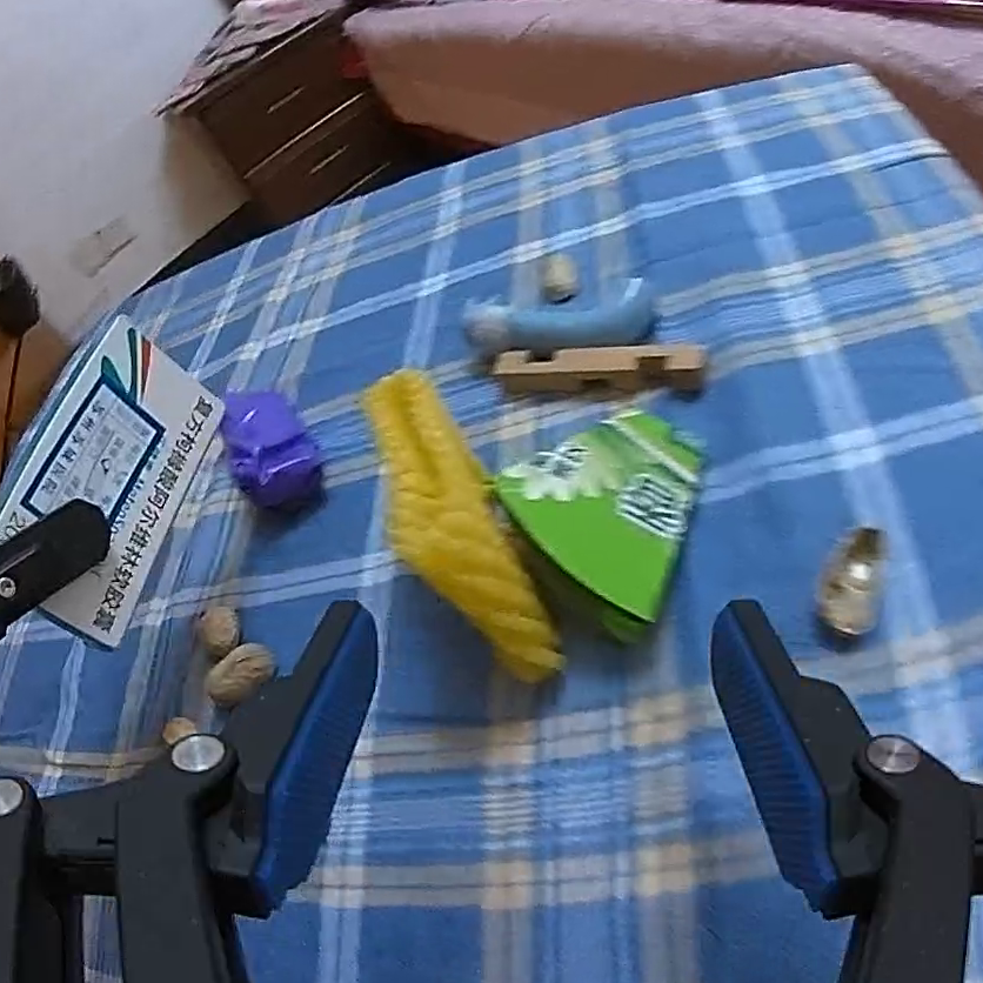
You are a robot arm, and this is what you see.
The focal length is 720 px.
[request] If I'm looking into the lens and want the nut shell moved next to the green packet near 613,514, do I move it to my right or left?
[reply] right
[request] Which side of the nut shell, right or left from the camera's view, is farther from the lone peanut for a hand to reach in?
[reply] right
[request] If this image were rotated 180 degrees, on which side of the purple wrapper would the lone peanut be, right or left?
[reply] left
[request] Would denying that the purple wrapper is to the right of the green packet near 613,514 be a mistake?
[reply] no
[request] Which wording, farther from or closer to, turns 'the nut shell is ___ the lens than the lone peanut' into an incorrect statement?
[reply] farther from
